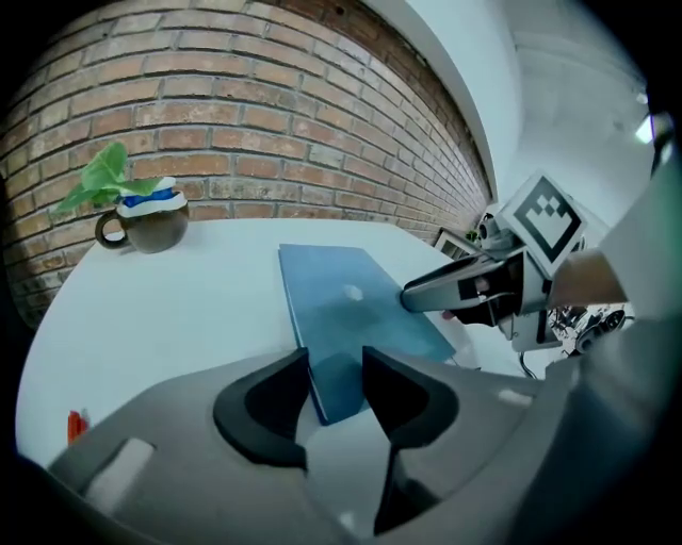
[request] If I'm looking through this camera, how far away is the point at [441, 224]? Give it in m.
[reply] around 1.16 m
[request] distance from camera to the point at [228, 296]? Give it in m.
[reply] around 0.14 m
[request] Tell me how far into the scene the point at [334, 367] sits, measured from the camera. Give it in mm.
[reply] around 107 mm
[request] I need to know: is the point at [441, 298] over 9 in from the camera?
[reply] no
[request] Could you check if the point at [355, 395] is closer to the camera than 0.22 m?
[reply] yes
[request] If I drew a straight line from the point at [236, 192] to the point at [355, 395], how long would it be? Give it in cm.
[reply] around 46 cm
